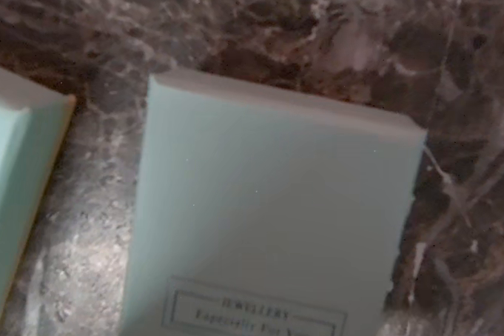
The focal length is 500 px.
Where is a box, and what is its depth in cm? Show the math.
Pixel: (277, 177)
Opposite edges: (128, 270), (380, 322)
Size in pixels = sqrt((380 - 128)^2 + (322 - 270)^2) = 257 px
Actual size ≈ 4.9 cm
Depth = focal length * actual size / size in pixels = 500 * 4.9 / 257 = 9.5 cm
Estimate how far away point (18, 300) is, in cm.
12.8
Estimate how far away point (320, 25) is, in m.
0.115
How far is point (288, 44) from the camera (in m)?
0.116
